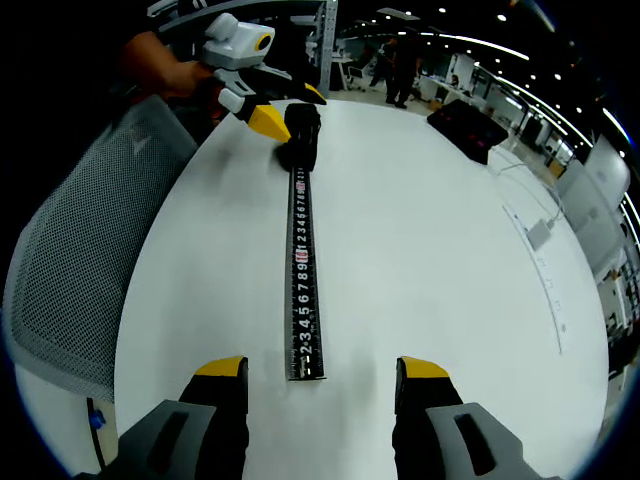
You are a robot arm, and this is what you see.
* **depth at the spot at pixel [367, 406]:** 13.1cm.
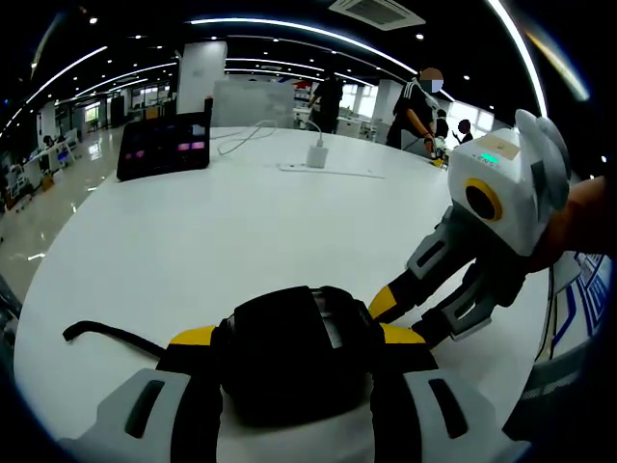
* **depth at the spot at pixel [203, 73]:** 286.7cm.
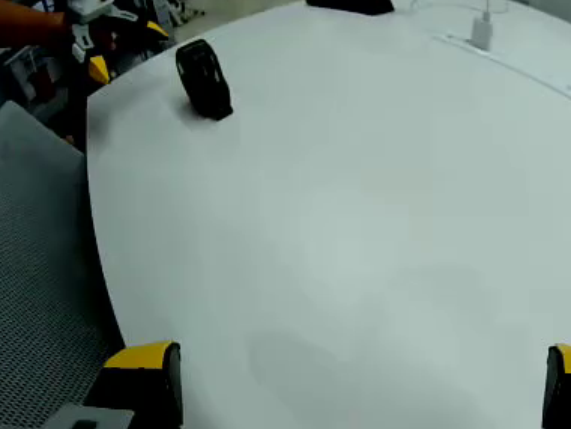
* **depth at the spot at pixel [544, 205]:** 20.3cm.
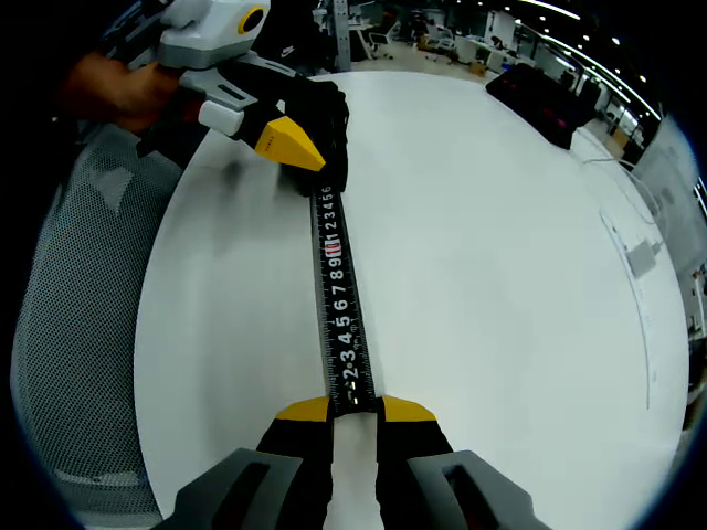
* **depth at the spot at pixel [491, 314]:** 14.3cm.
